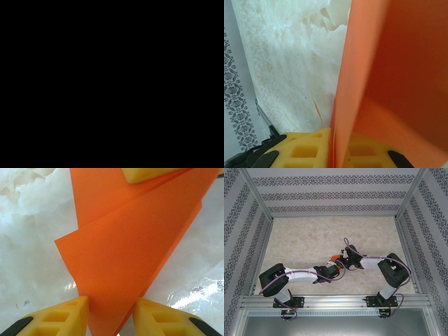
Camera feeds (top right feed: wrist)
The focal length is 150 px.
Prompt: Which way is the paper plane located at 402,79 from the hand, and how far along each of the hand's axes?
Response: Right by 3.8 cm, then up by 3.5 cm, then forward by 0.7 cm

